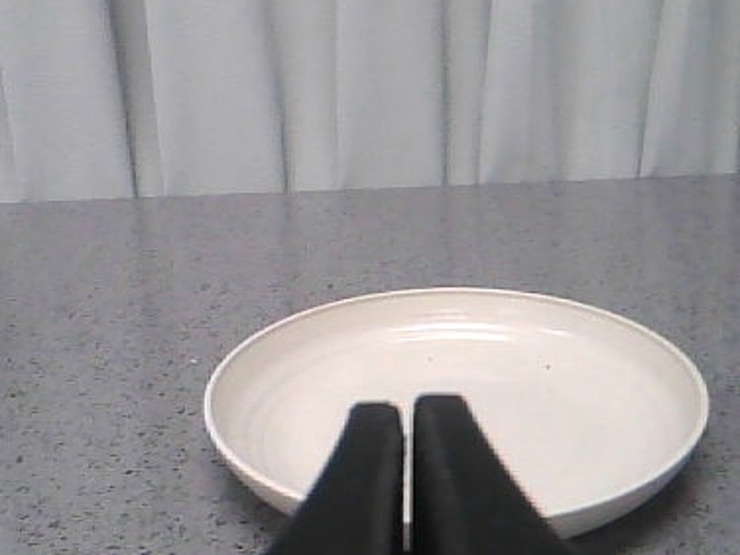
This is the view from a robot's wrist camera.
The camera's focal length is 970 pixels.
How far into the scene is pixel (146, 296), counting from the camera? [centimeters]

58.5

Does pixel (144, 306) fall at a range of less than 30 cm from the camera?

Nope

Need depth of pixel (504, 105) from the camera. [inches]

30.1

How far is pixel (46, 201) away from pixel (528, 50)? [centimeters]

39.9

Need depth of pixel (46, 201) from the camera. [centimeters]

79.0

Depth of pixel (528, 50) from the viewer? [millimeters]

745

